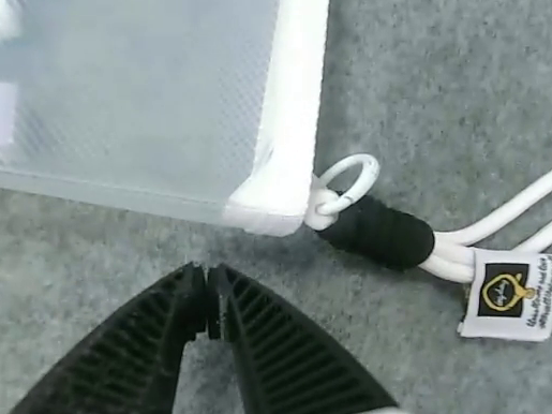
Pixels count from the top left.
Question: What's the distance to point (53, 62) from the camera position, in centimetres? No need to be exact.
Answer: Around 13 cm.

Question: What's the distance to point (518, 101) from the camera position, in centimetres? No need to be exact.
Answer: Around 16 cm.

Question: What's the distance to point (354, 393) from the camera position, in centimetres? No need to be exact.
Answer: Around 9 cm.

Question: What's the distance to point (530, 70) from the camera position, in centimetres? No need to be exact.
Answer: Around 17 cm.

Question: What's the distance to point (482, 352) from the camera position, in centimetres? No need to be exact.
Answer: Around 16 cm.

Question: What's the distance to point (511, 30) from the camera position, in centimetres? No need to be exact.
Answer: Around 17 cm.

